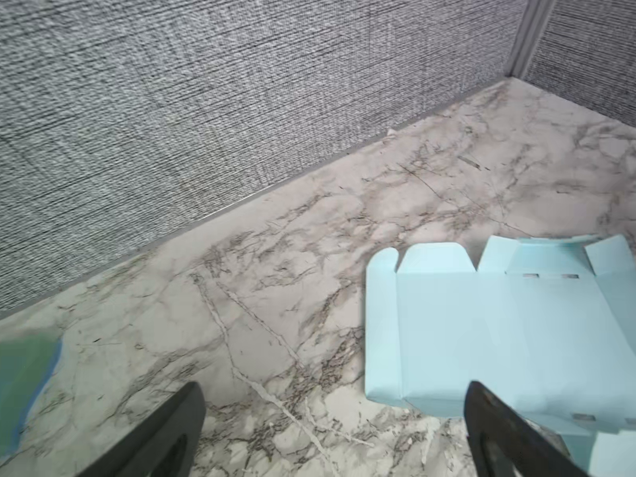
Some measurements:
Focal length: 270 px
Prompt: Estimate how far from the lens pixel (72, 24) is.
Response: 294 mm.

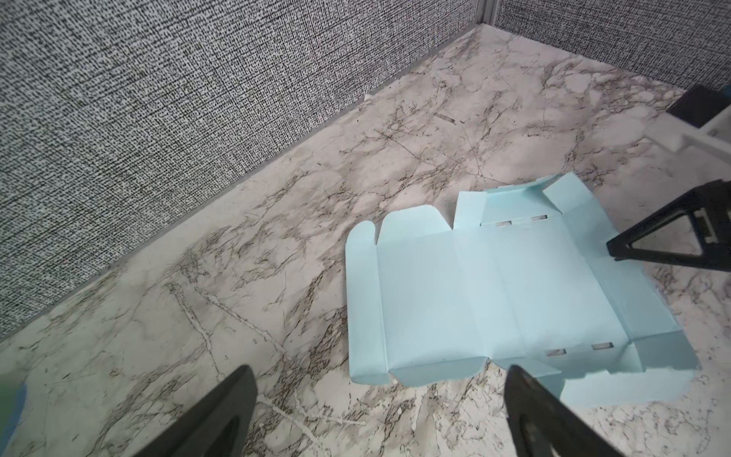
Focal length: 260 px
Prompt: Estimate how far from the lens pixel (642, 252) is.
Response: 244 mm.

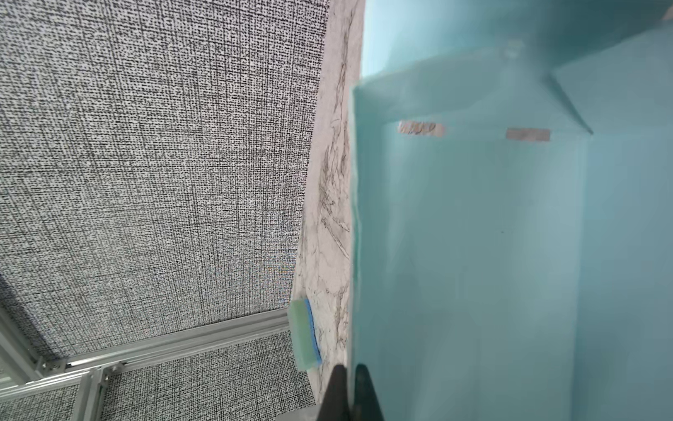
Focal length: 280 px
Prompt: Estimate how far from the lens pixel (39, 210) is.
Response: 399 mm.

